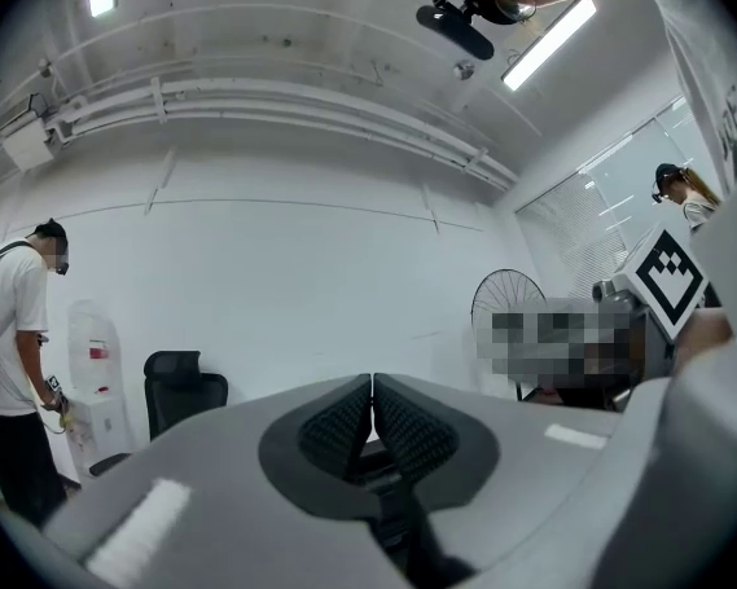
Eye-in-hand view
<question>Looking at this photo, what's the depth of point [521, 223], in meters?</question>
<answer>Approximately 2.21 metres.</answer>
<question>Point [378, 245] — depth, in meters?</question>
<answer>Approximately 1.53 metres.</answer>
<question>What depth does the camera see point [551, 222] at, in meters?</question>
<answer>Approximately 1.83 metres.</answer>
